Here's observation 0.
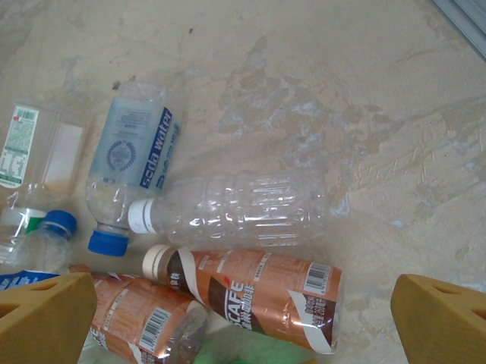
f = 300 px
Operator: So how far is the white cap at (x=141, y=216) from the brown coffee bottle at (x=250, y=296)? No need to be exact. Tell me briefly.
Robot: Approximately 4 inches.
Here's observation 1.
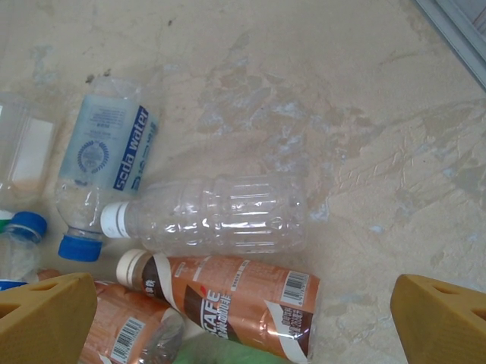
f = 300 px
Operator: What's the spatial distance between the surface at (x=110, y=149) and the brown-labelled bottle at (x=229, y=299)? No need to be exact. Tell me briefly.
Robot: Somewhere around 6 inches.
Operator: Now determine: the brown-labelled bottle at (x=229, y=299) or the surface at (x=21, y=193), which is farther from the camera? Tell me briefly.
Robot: The surface at (x=21, y=193) is further.
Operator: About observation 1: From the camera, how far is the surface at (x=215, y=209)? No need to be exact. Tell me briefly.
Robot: It's 8 inches away.
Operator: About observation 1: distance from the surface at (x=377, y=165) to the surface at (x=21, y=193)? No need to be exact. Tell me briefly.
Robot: Estimated: 13 inches.
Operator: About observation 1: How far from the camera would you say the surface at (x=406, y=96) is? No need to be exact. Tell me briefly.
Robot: I'd estimate 10 inches.
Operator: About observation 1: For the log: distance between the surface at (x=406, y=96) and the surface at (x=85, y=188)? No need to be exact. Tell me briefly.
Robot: Looks like 11 inches.
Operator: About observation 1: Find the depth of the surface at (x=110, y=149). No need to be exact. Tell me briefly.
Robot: Estimated at 10 inches.
